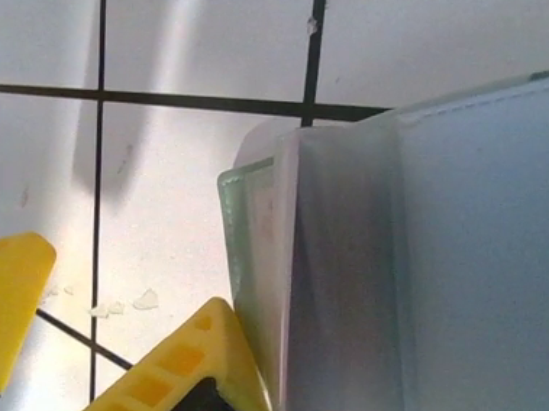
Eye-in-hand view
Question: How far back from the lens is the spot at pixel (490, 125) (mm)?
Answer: It's roughly 120 millimeters from the lens.

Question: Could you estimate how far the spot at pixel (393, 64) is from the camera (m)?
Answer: The spot at pixel (393, 64) sits about 0.14 meters away.

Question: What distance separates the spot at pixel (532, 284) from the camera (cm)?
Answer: Somewhere near 11 centimeters.

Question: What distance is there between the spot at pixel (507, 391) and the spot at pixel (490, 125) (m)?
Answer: Somewhere around 0.06 meters.

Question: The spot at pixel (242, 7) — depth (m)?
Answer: It's 0.17 meters away.

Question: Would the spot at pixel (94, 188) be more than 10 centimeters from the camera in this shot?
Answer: yes

